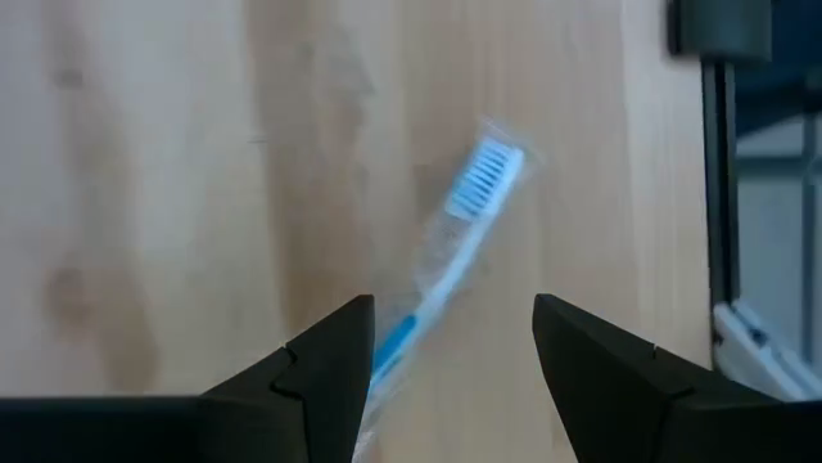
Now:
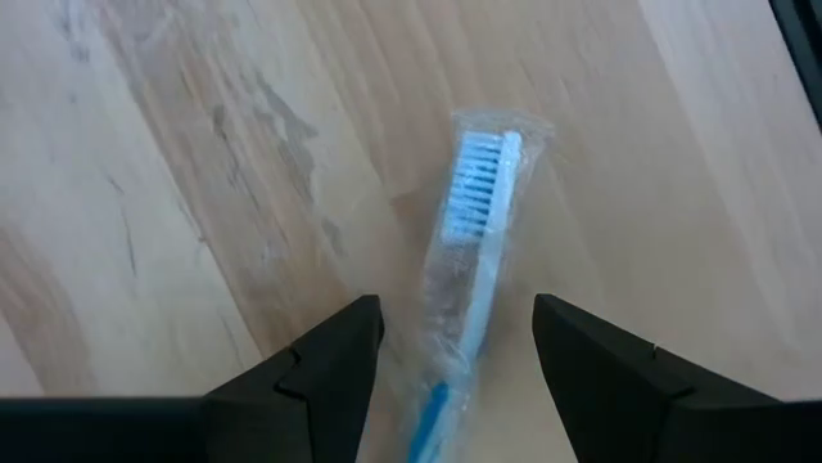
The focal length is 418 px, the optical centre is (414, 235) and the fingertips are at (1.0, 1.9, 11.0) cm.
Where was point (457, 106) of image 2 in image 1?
[485, 111]
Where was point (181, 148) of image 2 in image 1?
[270, 69]
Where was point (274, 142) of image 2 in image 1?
[341, 88]
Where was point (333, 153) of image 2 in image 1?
[381, 113]
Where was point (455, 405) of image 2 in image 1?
[418, 334]
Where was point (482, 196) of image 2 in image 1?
[485, 186]
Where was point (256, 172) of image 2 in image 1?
[319, 109]
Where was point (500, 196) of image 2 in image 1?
[498, 192]
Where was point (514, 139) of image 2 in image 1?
[518, 154]
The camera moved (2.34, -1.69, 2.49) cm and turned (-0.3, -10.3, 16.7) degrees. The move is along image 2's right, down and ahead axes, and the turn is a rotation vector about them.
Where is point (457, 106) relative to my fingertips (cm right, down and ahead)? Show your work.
Match in image 1: (485, 111)
Lens distortion: small
With the camera's turn undone = (485, 111) rotated by (0.3, 10.3, -16.7) degrees = (523, 77)
Parallax in x = 523 - 457 = 66 px
Pixels from centre = 523 - 414 = 109 px
Depth = (focal length * move right - pixels from centre * move ahead) / parallax = (418 * 2.34 - 109 * 2.49) / 66 = (978.12 - 271.41) / 66 = 706.71 / 66 = 10.7 cm
Right of the camera = (x - centre x) * depth / focal length = (457 - 414) * 10.7 / 418 = 1.1 cm
Down from the camera = (y - centre y) * depth / focal length = (106 - 235) * 10.7 / 418 = -3.3 cm
From the fingertips = (right, down, depth) - fingertips = (1.1, -3.3, 10.7) - (1.0, 1.9, 11.0) = (0.1, -5.2, -0.3) cm
Between the fingers? no
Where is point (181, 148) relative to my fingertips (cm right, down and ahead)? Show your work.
Match in image 1: (270, 69)
Lens distortion: small
With the camera's turn undone = (270, 69) rotated by (0.3, 10.3, -16.7) degrees = (310, 111)
Parallax in x = 310 - 181 = 129 px
Pixels from centre = 310 - 414 = -104 px
Depth = (focal length * move right - pixels from centre * move ahead) / parallax = (418 * 2.34 - (-104) * 2.49) / 129 = (978.12 - (-258.96)) / 129 = 1237.08 / 129 = 9.6 cm
Right of the camera = (x - centre x) * depth / focal length = (181 - 414) * 9.6 / 418 = -5.4 cm
Down from the camera = (y - centre y) * depth / focal length = (148 - 235) * 9.6 / 418 = -2.0 cm
From the fingertips = (right, down, depth) - fingertips = (-5.4, -2.0, 9.6) - (1.0, 1.9, 11.0) = (-6.4, -3.9, -1.4) cm
Between the fingers? no
